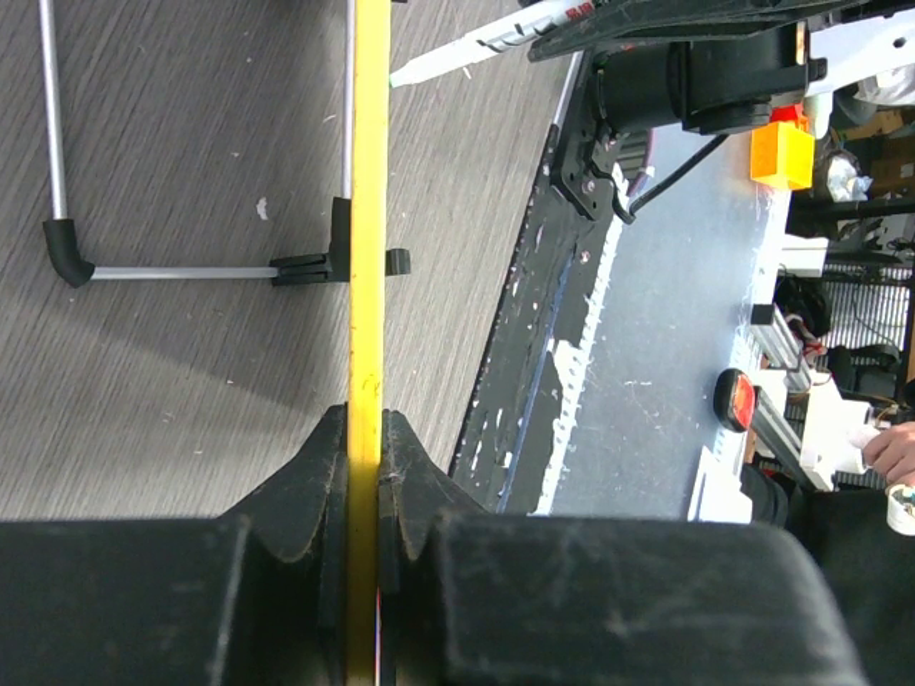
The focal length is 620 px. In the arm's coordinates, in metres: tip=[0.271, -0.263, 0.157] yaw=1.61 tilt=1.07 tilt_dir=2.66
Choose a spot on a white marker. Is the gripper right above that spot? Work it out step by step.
White marker: pixel (521, 27)
Going straight down, the gripper lands at: (134, 387)
Error right in the picture ≈ 0.076 m
Error up in the picture ≈ 0.123 m
Picture right, in the arm's axes = (cos(yaw), sin(yaw)) = (cos(1.61), sin(1.61)) = (-0.039, 0.999)
Picture up, in the arm's axes = (-sin(yaw), cos(yaw)) = (-0.999, -0.039)
Move = error right × picture right + error up × picture up = 0.076 × (-0.039, 0.999) + 0.123 × (-0.999, -0.039) = (-0.126, 0.071) m
Target = tip + move = (0.271, -0.263) + (-0.126, 0.071) = (0.145, -0.192) m
Distance to move = √((-0.126)² + 0.071²) = 0.145 m
Lined up (within 0.02 m)? 0.145 ≥ 0.02, so no
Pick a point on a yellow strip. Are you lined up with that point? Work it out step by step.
Yellow strip: pixel (369, 149)
Going straight down, the gripper lands at: (134, 387)
Error right in the picture ≈ -0.029 m (measured in the arm's xy plane; from this camera angle, the point appears right of the landing spot)
Error up in the picture ≈ 0.051 m
Picture right, in the arm's axes = (cos(yaw), sin(yaw)) = (cos(1.61), sin(1.61)) = (-0.039, 0.999)
Picture up, in the arm's axes = (-sin(yaw), cos(yaw)) = (-0.999, -0.039)
Move = error right × picture right + error up × picture up = -0.029 × (-0.039, 0.999) + 0.051 × (-0.999, -0.039) = (-0.050, -0.031) m
Target = tip + move = (0.271, -0.263) + (-0.050, -0.031) = (0.221, -0.294) m
Distance to move = √((-0.050)² + (-0.031)²) = 0.059 m
Lined up (within 0.02 m)? 0.059 ≥ 0.02, so no
